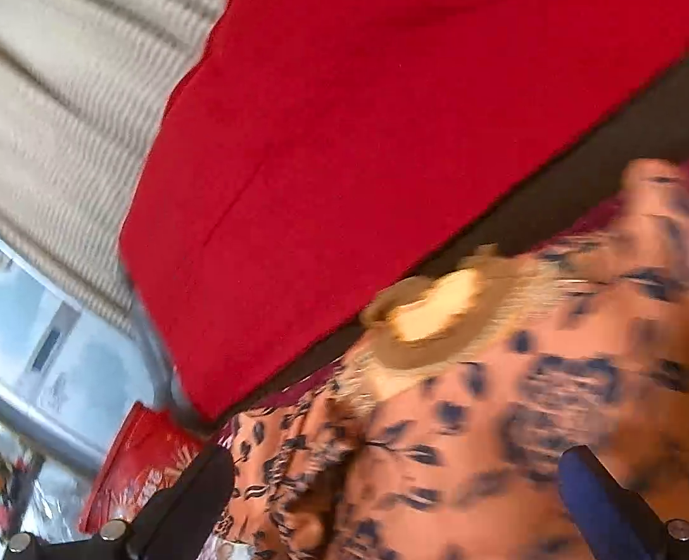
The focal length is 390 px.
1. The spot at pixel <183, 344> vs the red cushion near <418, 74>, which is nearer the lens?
red cushion near <418, 74>
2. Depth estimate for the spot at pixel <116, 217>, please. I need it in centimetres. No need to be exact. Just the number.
112
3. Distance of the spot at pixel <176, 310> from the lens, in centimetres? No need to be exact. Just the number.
83
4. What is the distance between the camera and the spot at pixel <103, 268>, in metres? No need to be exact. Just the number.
1.30
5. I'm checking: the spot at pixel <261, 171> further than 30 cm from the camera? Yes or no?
yes
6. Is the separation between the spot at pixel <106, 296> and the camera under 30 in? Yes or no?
no
